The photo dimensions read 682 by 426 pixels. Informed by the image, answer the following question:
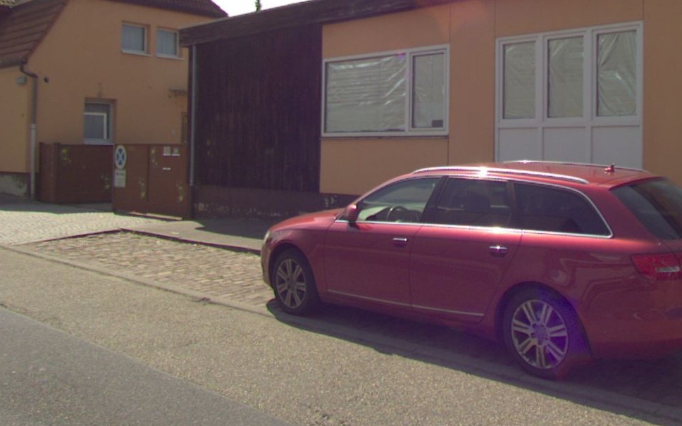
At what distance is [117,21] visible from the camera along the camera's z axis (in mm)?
23157

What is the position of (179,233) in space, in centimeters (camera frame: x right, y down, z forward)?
(-263, 30, 1215)

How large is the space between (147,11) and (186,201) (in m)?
10.4

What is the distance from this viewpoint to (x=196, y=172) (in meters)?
15.5

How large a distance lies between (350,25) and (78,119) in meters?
13.6

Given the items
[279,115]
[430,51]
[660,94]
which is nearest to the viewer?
[660,94]

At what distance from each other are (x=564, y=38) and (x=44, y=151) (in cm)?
1721

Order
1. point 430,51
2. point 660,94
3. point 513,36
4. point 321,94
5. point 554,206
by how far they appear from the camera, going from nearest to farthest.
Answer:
point 554,206
point 660,94
point 513,36
point 430,51
point 321,94

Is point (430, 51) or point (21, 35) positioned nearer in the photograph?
point (430, 51)

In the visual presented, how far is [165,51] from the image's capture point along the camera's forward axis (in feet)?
80.0

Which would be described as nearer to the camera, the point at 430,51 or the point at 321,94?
the point at 430,51

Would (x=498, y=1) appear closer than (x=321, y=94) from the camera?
Yes

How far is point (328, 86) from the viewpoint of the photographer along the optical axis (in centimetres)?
1239

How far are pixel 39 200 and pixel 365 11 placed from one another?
12139 mm

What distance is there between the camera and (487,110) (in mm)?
9922

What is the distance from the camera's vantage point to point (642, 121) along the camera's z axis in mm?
8259

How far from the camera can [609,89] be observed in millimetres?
8601

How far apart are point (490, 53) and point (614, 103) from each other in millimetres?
1998

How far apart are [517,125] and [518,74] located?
0.71 meters

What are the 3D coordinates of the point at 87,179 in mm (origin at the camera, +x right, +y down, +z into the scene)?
(-7386, -1022, 21806)

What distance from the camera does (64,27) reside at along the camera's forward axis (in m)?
22.3

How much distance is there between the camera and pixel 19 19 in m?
23.9

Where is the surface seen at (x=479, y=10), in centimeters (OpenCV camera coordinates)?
(203, -287, 991)
